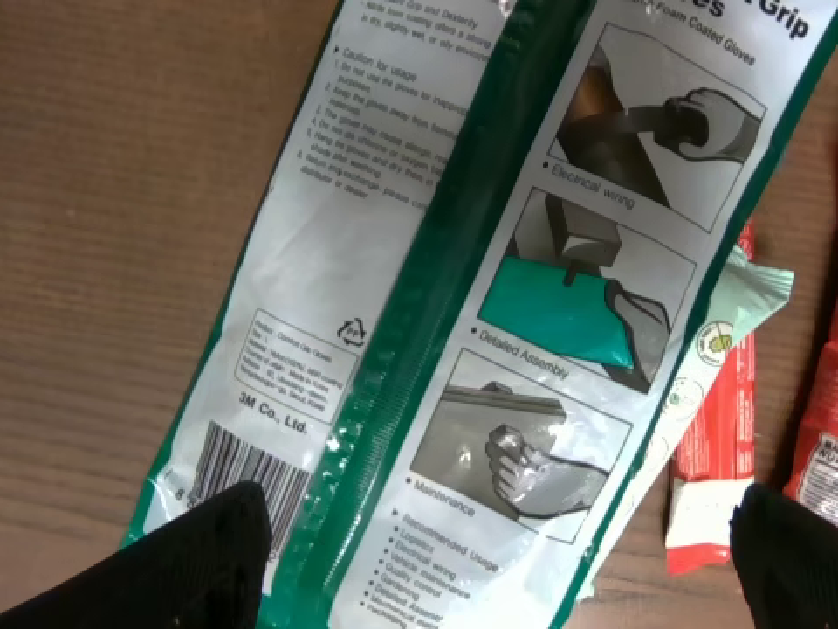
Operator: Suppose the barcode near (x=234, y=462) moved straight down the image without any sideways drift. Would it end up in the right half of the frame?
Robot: no
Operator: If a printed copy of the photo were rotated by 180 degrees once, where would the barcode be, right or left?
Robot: right
